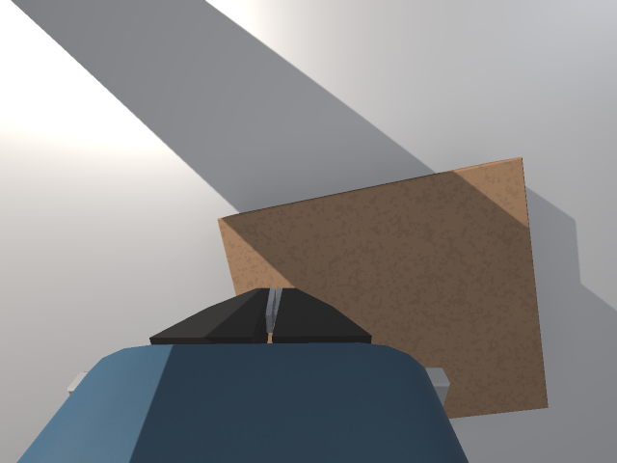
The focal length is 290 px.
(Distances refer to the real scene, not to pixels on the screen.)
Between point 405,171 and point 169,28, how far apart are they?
15.5 cm

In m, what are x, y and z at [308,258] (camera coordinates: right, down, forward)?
(0.000, 0.014, 0.146)

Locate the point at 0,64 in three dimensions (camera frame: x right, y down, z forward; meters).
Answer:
(-0.185, -0.101, 0.173)

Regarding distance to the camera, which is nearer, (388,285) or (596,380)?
(388,285)

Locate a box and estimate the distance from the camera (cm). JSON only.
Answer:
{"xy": [416, 274], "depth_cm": 14.2}

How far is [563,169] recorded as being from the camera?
155 millimetres

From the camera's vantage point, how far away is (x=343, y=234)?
14.2 centimetres

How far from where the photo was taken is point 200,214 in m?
0.18

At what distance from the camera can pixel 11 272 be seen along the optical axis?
193mm

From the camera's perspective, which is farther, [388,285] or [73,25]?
[73,25]

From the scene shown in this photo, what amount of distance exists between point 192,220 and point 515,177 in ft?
0.57

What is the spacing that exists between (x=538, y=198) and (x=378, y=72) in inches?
4.40

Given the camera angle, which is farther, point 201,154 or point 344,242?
point 201,154

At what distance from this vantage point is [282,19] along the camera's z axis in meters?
0.16

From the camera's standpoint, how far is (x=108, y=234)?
7.20 inches

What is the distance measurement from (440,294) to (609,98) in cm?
13.5

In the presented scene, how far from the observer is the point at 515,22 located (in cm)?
14.7

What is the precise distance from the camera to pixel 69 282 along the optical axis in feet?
0.62
